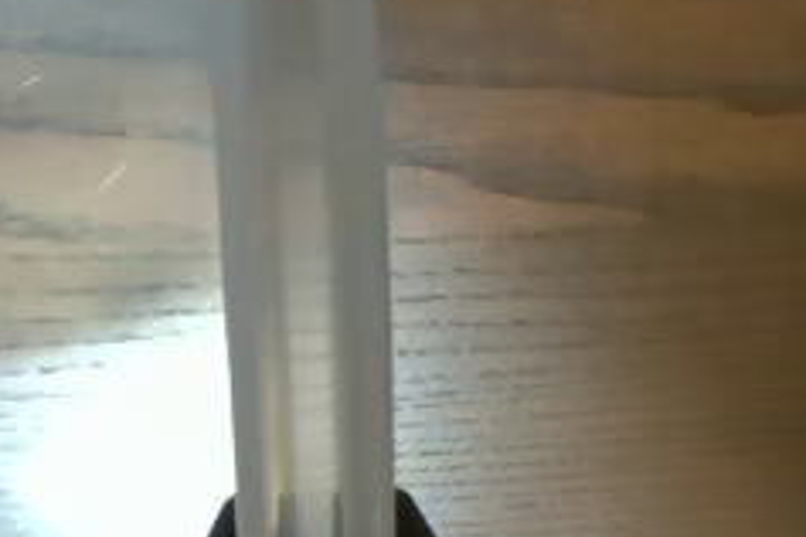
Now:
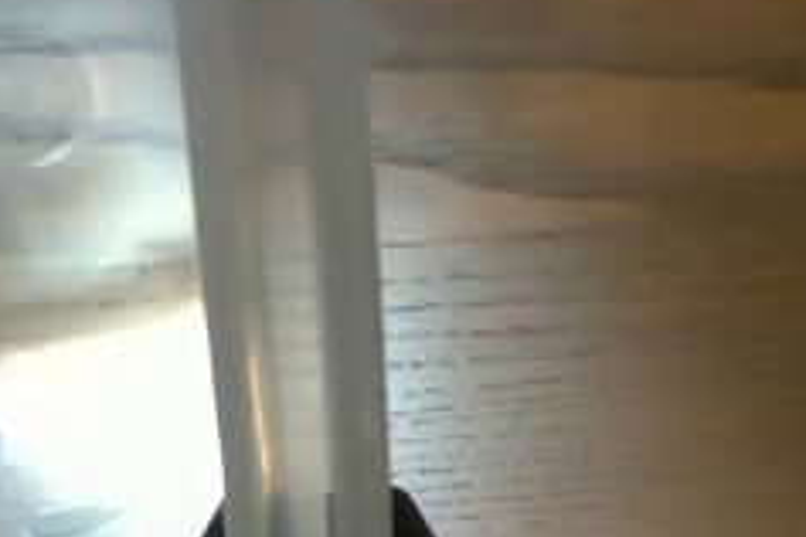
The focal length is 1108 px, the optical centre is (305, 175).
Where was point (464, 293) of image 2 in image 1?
[468, 287]
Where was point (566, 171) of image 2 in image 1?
[565, 177]
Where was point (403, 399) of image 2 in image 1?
[408, 384]
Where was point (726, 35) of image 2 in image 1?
[705, 62]
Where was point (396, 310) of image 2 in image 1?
[404, 301]
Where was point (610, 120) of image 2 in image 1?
[605, 133]
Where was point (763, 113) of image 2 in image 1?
[736, 132]
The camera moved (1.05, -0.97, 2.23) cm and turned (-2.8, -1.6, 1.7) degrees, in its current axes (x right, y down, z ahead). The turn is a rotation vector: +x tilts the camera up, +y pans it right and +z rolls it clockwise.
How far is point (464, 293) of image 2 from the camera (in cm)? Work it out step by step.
In image 1: (468, 287)
Lens distortion: small
With the camera's turn undone = (468, 287) rotated by (2.8, 1.6, -1.7) degrees = (502, 228)
Parallax in y = 228 - 293 = -65 px
Pixels from centre = 228 - 175 = 53 px
Depth = (focal length * move down - pixels from centre * move ahead) / parallax = (1108 * (-0.97) - 53 * 2.23) / (-65) = (-1074.76 - 118.19) / (-65) = -1192.95 / (-65) = 18.4 cm
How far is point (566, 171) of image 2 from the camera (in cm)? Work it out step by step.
In image 1: (565, 177)
Lens distortion: small
With the camera's turn undone = (565, 177) rotated by (2.8, 1.6, -1.7) degrees = (597, 114)
Parallax in y = 114 - 171 = -57 px
Pixels from centre = 114 - 175 = -61 px
Depth = (focal length * move down - pixels from centre * move ahead) / parallax = (1108 * (-0.97) - (-61) * 2.23) / (-57) = (-1074.76 - (-136.03)) / (-57) = -938.73 / (-57) = 16.5 cm
